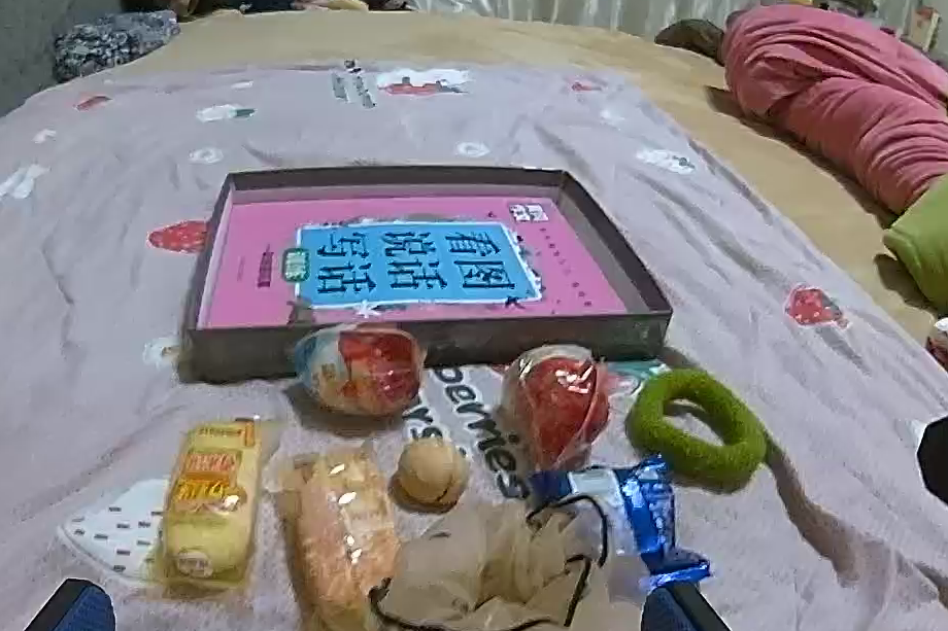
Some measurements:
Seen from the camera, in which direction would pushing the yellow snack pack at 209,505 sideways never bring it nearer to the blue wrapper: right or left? left
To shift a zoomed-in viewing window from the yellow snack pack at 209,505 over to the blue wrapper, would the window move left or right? right
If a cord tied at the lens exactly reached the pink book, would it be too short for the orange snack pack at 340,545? no
